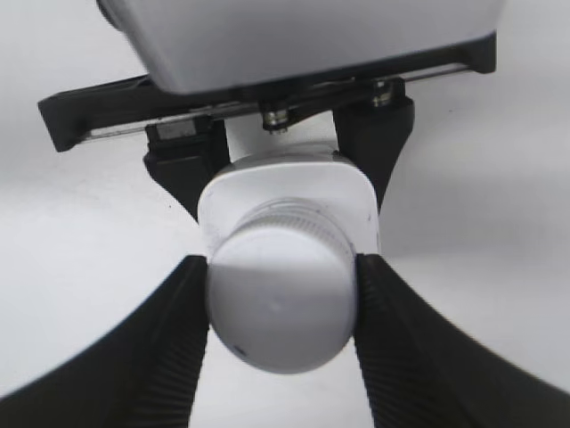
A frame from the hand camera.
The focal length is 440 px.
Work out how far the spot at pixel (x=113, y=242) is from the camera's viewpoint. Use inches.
It's about 9.6 inches away.

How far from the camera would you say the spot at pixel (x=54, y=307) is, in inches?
9.9 inches or so.

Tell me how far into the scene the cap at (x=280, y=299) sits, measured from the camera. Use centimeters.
Around 10.6 centimeters.

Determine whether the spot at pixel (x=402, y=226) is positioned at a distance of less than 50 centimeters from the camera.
Yes.

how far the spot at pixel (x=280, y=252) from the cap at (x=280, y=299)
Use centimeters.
Approximately 1.1 centimeters.

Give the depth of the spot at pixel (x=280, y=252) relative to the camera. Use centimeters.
Maybe 10.5 centimeters.

